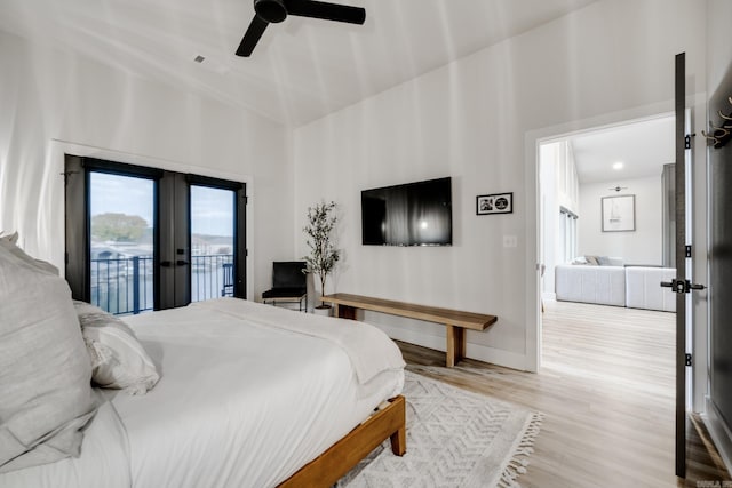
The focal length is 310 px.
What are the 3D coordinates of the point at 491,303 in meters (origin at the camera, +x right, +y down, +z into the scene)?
(1.24, 0.59, 3.11)

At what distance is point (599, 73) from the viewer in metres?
2.55

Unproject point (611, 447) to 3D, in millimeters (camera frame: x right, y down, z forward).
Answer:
(1418, 1177, 1820)

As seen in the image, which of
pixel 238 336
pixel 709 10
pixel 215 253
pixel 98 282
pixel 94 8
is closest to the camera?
pixel 238 336

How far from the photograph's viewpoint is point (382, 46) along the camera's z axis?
308 centimetres

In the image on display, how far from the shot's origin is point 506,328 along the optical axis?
9.89 ft

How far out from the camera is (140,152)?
3529mm

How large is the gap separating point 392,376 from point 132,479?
1181 mm

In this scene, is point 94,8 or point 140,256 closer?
point 94,8

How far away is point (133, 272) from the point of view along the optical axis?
3.59 metres

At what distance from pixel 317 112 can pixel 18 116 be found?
308 cm

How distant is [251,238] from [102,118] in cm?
208

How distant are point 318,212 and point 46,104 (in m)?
3.01

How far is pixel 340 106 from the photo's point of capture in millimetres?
4414

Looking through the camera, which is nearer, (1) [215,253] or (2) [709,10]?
(2) [709,10]

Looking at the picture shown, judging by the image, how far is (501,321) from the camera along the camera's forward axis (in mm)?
3045

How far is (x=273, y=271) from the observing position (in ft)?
15.7

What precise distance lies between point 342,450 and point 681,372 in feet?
5.50

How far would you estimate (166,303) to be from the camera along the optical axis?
376cm

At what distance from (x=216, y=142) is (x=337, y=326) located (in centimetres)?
350

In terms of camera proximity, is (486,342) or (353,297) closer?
(486,342)

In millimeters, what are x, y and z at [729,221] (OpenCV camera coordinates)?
(1941, -122, 1684)

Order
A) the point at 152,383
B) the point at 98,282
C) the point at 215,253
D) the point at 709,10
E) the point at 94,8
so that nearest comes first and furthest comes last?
the point at 152,383 < the point at 709,10 < the point at 94,8 < the point at 98,282 < the point at 215,253
